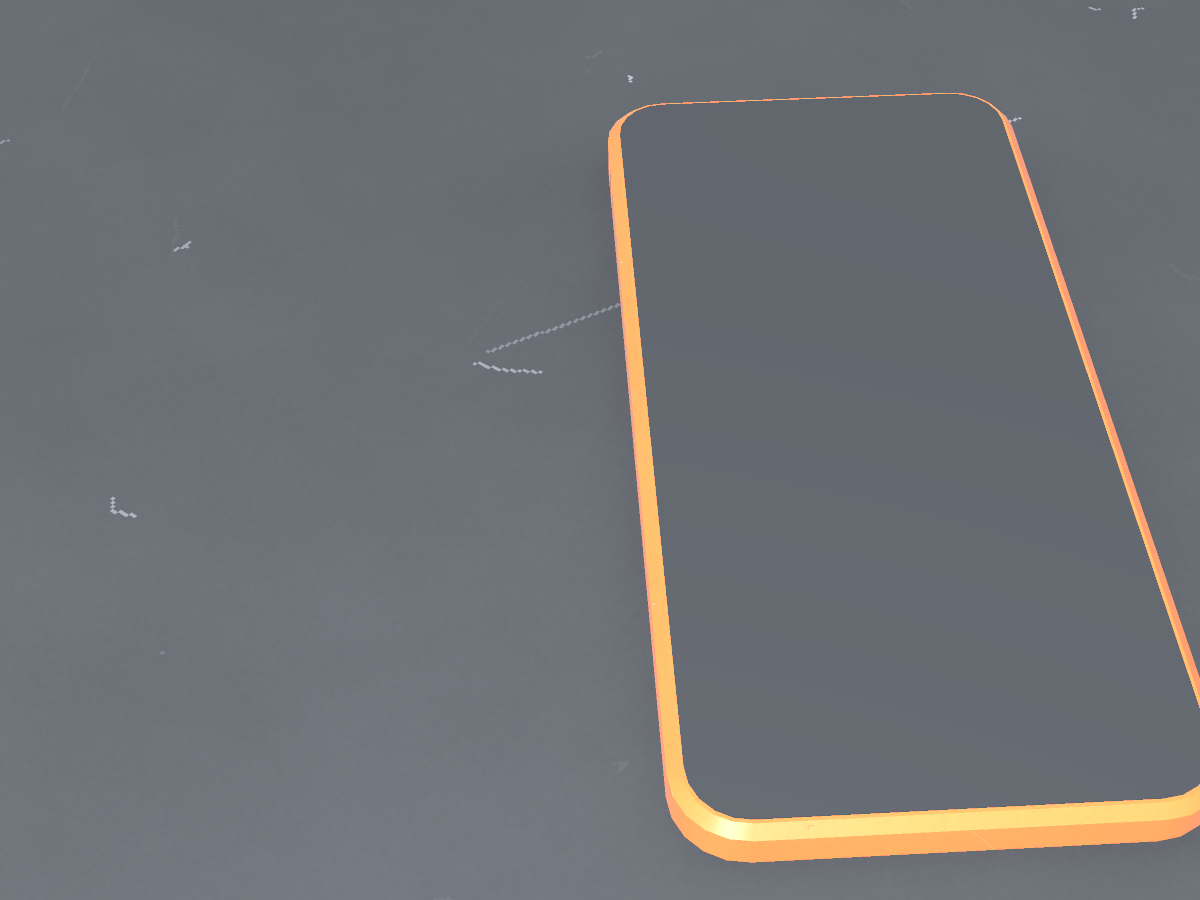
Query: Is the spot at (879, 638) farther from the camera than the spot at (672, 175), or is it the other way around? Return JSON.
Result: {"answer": "spot at (672, 175)"}
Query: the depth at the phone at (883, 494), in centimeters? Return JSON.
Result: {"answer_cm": 24.0}
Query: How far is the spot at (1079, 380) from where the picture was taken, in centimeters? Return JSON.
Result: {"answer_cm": 25.5}
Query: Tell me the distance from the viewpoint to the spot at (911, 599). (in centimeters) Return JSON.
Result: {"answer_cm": 22.8}
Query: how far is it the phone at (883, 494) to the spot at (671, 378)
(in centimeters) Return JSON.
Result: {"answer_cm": 3.6}
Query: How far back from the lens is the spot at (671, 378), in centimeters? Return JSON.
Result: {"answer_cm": 25.5}
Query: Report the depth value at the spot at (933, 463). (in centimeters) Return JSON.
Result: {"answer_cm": 24.4}
